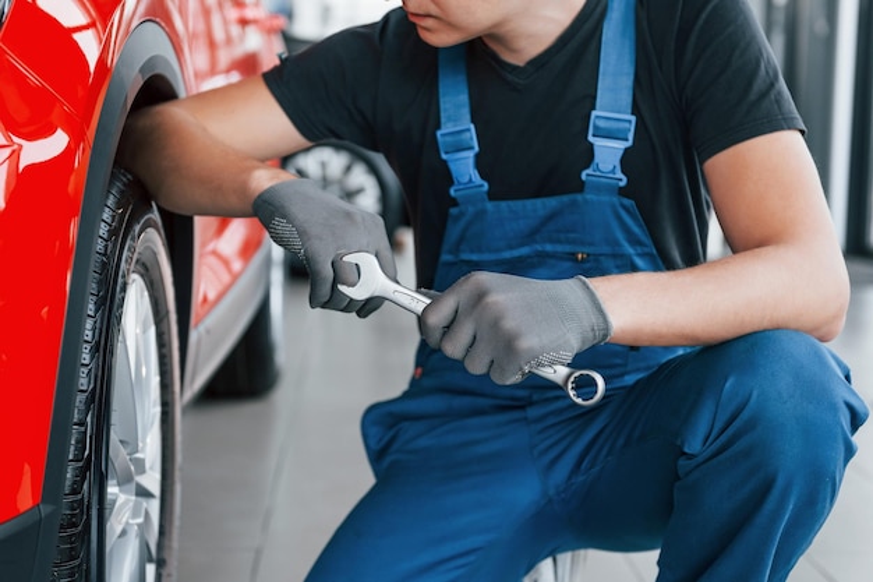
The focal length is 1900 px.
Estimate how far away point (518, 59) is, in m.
1.70
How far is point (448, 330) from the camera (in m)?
1.48
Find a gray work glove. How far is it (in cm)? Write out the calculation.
Pixel: (515, 323)
Edges: (421, 327), (608, 320)
Size in the image = sqrt((608 - 421)**2 + (327 - 320)**2) = 187 px
Physical size ~ 14.4 cm
Depth = focal length * physical size / size in the image = 1900 * 14.4 / 187 = 146.3 cm
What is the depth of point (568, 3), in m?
1.67
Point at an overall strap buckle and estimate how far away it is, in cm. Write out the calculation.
Pixel: (462, 159)
Edges: (452, 127), (472, 196)
Size in the image = sqrt((472 - 452)**2 + (196 - 127)**2) = 72 px
Physical size ~ 6.3 cm
Depth = focal length * physical size / size in the image = 1900 * 6.3 / 72 = 166.2 cm
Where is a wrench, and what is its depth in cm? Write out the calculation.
Pixel: (420, 303)
Edges: (342, 258), (601, 395)
Size in the image = sqrt((601 - 342)**2 + (395 - 258)**2) = 293 px
Physical size ~ 23.2 cm
Depth = focal length * physical size / size in the image = 1900 * 23.2 / 293 = 150.4 cm
